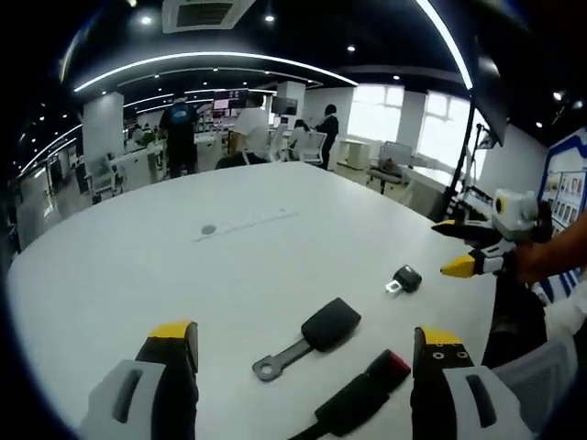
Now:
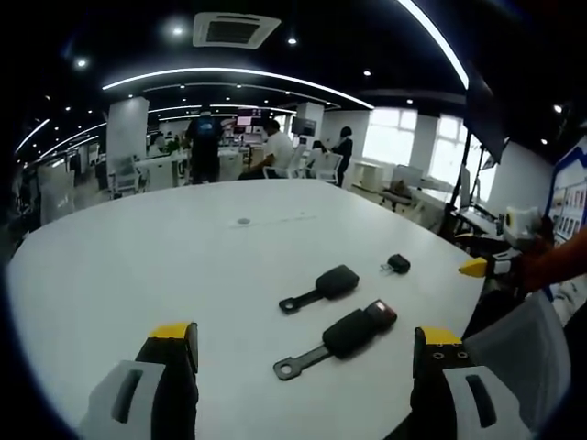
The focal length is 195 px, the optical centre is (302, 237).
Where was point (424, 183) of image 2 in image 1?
[413, 161]
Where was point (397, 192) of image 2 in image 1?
[386, 171]
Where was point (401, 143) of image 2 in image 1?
[387, 120]
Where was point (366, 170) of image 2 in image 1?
[352, 148]
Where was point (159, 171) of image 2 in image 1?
[135, 167]
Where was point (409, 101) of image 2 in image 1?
[395, 77]
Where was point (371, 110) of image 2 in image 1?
[354, 87]
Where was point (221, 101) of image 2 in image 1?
[198, 86]
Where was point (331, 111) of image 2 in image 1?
[313, 89]
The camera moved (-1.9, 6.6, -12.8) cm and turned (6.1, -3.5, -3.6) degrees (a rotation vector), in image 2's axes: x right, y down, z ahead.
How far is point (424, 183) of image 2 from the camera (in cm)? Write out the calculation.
Match in image 1: (413, 161)
Lens distortion: too large to triangulate
Estimated depth ~ 345.8 cm
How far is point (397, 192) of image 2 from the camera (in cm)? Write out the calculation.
Match in image 1: (386, 171)
Lens distortion: too large to triangulate
Estimated depth ~ 302.3 cm
